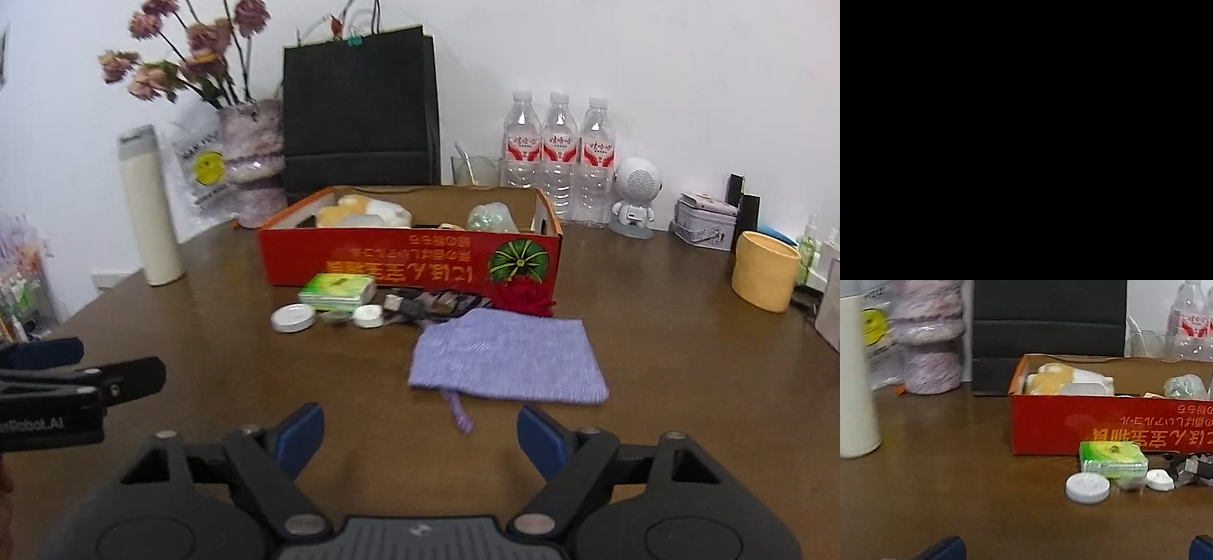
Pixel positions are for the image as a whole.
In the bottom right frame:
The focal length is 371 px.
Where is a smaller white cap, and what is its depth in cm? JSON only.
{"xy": [1160, 480], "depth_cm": 35.6}
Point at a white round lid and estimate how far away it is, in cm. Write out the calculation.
Location: (1087, 488)
Edges: (1064, 488), (1110, 488)
Span in pixels = 1110 - 1064 = 46 px
Real span: about 4.2 cm
Distance from the camera = focal length * real span / span in pixels = 371 * 4.2 / 46 = 33.9 cm
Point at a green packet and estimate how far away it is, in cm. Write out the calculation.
Location: (1113, 458)
Edges: (1080, 459), (1147, 459)
Span in pixels = 1147 - 1080 = 67 px
Real span: about 6.8 cm
Distance from the camera = focal length * real span / span in pixels = 371 * 6.8 / 67 = 37.7 cm
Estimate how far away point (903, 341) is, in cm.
56.2
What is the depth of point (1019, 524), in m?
0.301
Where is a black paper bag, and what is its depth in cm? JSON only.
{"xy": [1051, 295], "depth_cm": 56.0}
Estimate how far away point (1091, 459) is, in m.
0.364
